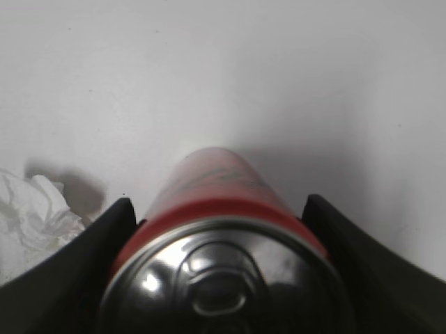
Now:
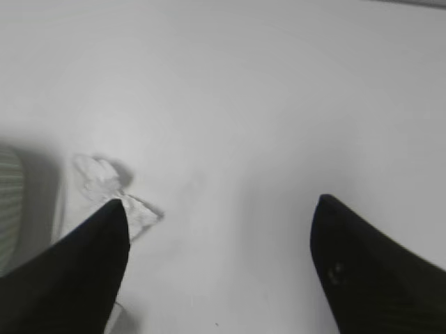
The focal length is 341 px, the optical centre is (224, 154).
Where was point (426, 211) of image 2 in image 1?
out of view
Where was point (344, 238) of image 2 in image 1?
on the gripper
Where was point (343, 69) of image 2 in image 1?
out of view
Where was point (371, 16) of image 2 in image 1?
out of view
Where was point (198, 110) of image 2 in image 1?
[207, 65]
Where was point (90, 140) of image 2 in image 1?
[16, 136]
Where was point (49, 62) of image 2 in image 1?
out of view
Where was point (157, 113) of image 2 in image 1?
[131, 76]
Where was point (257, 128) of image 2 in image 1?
[315, 90]
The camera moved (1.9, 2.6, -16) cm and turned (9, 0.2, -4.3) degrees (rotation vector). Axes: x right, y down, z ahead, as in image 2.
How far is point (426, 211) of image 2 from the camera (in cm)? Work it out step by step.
Same point in image 1: out of view, so can't triangulate
Estimated depth: about 37.0 cm
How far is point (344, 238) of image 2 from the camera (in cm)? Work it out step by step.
Same point in image 1: it moves with the camera, so can't triangulate
Estimated depth: about 9.4 cm
